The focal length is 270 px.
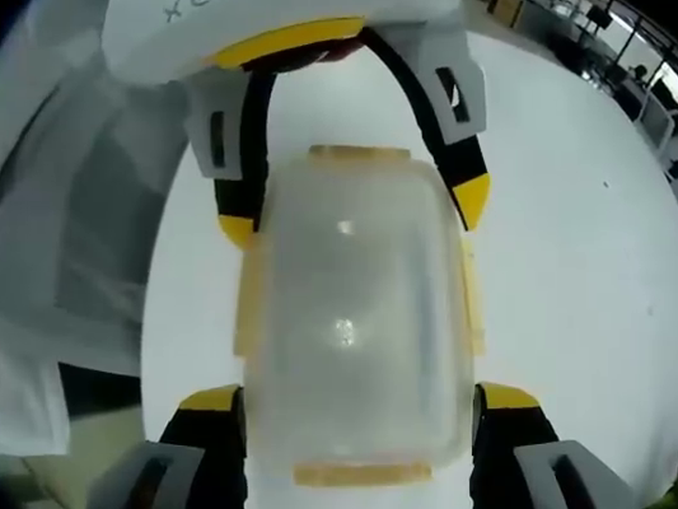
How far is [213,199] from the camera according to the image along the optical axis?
9.04 inches

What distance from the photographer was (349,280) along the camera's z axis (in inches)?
6.84

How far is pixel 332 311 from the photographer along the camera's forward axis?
6.65 inches

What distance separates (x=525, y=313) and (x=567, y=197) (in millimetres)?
179

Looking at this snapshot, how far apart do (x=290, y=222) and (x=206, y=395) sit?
12.1cm

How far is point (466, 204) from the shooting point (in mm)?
120

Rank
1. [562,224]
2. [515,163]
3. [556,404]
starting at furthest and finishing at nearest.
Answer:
1. [515,163]
2. [562,224]
3. [556,404]

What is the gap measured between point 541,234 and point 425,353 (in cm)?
17.7

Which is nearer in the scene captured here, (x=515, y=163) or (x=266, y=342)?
(x=266, y=342)

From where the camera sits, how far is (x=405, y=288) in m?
0.17

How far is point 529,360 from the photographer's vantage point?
0.17 metres

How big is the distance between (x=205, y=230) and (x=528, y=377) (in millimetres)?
302

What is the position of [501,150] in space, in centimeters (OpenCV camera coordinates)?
(18.9, -12.4, 25.8)

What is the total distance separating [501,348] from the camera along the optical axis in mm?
175

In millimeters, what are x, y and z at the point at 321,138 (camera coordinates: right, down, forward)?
(-19, -118, 256)

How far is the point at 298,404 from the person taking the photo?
15.5 cm

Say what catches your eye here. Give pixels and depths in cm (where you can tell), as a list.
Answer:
- chair (60, 239)
- container (352, 328): 16.6 cm
- table (581, 239): 21.4 cm

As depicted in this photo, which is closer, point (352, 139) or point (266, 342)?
point (266, 342)
